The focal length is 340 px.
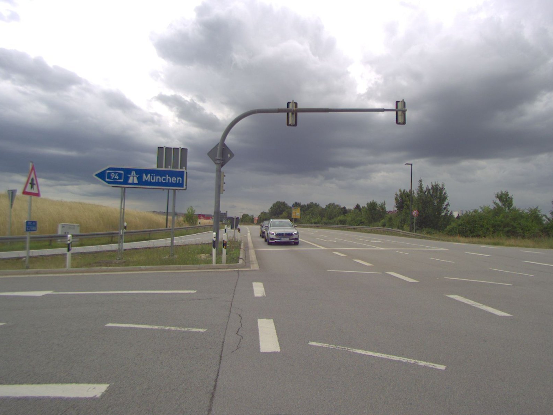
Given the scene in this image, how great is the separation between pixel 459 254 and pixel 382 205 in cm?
4283

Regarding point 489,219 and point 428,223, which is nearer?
point 489,219

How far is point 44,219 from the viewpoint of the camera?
25.8 m

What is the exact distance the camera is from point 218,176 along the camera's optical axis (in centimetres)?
1412

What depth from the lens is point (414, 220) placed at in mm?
40390

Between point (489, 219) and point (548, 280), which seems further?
point (489, 219)

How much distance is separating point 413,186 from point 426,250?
2803 cm

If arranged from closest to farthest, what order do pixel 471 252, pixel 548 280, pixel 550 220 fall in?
1. pixel 548 280
2. pixel 471 252
3. pixel 550 220

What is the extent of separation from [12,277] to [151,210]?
38.8 metres

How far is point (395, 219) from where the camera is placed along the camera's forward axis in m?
44.5

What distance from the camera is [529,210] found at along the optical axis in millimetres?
29915

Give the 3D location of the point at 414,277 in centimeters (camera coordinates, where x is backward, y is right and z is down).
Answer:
(-825, 339, 166)

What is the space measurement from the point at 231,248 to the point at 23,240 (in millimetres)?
15856

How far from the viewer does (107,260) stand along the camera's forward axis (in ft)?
36.6

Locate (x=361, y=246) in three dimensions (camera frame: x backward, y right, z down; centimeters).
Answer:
(-1704, 426, 188)

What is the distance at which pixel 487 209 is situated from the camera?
31.8 meters

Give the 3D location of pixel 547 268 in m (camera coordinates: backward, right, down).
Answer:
(-10.18, 8.25, 1.79)

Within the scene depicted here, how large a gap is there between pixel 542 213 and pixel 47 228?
39063mm

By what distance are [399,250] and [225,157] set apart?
8576 millimetres

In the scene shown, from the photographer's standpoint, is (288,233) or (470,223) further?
(470,223)

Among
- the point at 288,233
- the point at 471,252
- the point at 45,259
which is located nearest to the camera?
the point at 45,259

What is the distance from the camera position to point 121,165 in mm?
13353

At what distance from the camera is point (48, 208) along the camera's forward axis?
30322 millimetres
